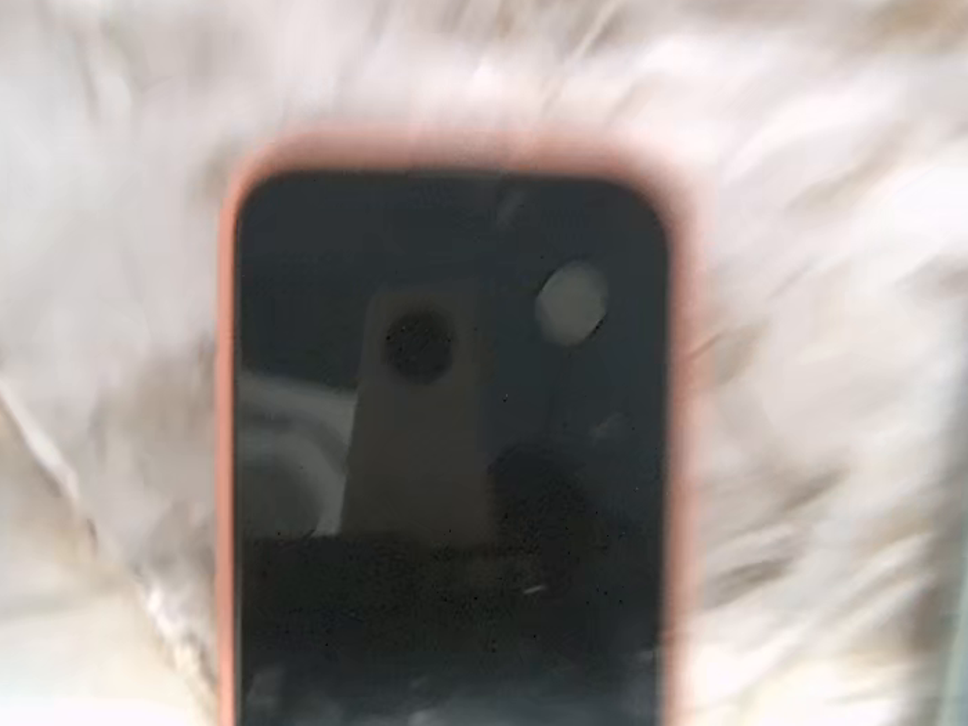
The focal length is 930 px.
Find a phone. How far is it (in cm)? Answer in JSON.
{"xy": [445, 285], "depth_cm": 14.2}
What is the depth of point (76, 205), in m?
0.15
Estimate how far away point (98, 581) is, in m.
0.15
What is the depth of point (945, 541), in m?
0.16
